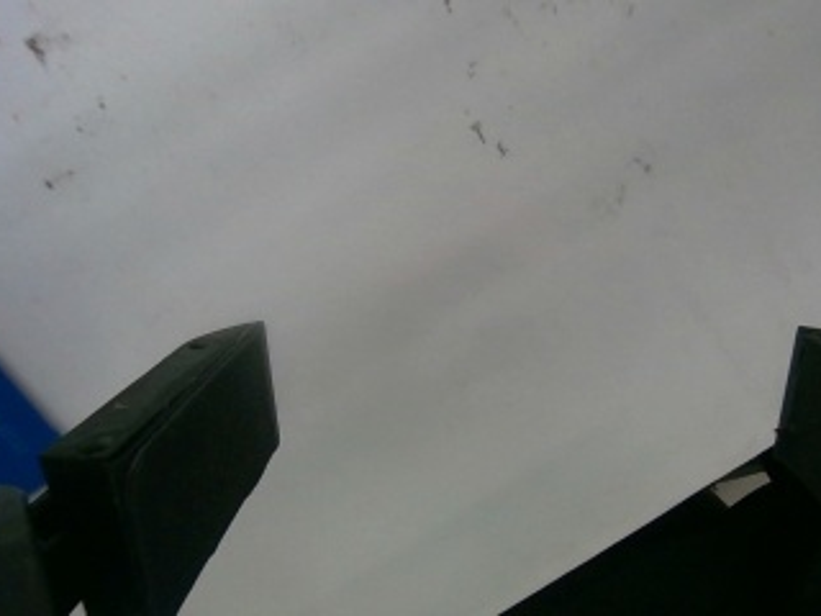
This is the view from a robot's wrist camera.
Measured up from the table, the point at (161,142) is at 0.00 meters.
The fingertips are 0.09 meters off the table.
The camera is 0.20 meters above the table.
